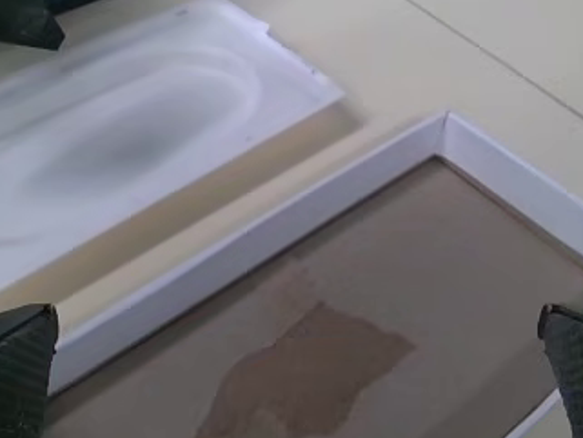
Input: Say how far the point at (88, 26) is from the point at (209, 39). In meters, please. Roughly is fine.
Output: 0.05 m
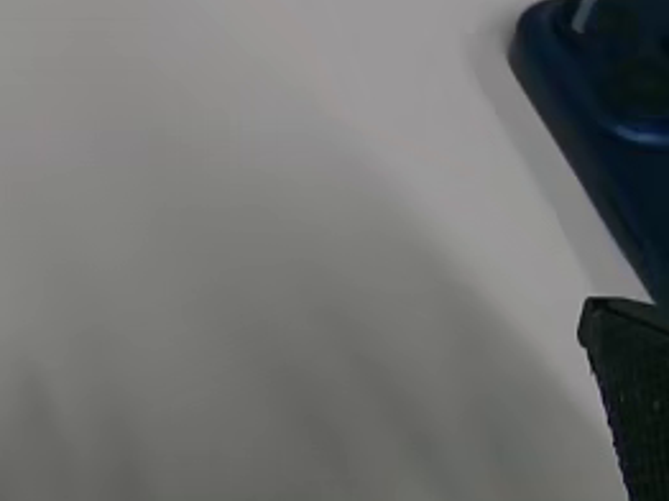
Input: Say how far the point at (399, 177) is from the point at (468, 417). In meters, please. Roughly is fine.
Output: 0.05 m
